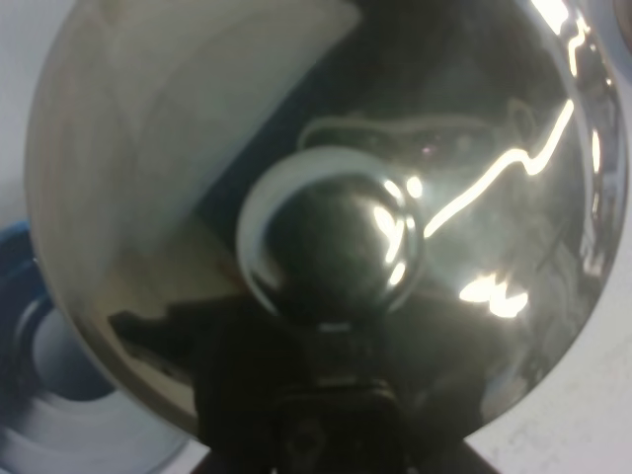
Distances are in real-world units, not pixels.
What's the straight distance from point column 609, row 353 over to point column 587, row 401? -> Approximately 2.1 centimetres
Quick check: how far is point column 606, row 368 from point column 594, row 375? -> Approximately 0.5 centimetres
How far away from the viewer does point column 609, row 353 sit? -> Approximately 23.8 centimetres
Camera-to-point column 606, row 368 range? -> Approximately 23.9 centimetres
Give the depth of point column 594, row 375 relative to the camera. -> Approximately 23.9 centimetres
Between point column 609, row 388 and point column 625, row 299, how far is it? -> Approximately 3.6 centimetres
